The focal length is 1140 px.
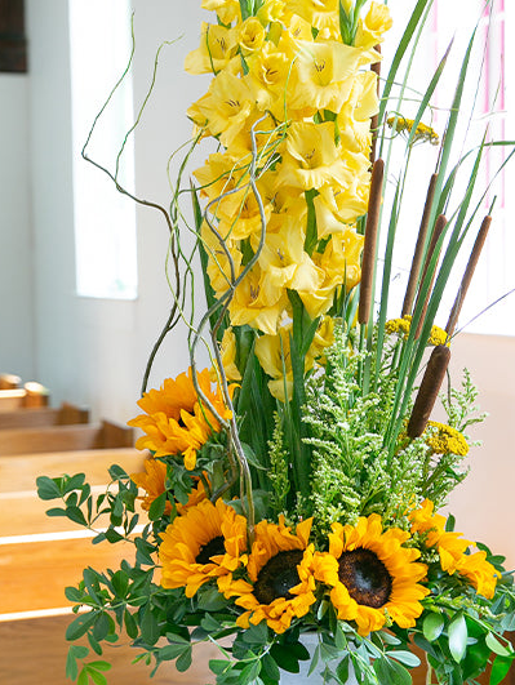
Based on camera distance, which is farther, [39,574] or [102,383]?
[102,383]

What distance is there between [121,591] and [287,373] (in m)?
0.27

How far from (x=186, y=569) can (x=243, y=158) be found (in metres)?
0.38

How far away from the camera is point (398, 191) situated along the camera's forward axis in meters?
1.16

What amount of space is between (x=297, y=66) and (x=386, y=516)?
42 cm

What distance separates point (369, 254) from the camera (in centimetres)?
109

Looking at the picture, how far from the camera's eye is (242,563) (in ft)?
3.40

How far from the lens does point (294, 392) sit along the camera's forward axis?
1116 mm

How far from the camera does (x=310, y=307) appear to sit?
3.62 feet

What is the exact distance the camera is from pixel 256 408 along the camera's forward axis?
1.16 metres

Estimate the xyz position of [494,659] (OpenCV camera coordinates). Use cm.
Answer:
(23, 31, 110)

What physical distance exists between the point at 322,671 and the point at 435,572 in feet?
0.47

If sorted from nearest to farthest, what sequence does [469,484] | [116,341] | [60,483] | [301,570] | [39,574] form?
[301,570], [60,483], [39,574], [469,484], [116,341]

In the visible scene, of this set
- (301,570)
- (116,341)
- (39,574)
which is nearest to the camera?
(301,570)

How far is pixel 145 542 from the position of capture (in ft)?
3.89

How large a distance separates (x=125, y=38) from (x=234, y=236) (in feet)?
19.7

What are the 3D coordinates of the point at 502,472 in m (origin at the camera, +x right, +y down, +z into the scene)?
(0.69, 0.37, 3.20)

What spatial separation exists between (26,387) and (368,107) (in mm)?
5179

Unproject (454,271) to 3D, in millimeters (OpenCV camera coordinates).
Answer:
(586, -211, 3364)

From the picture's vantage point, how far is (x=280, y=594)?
1.01m

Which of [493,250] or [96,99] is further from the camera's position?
[96,99]

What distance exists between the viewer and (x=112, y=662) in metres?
2.13
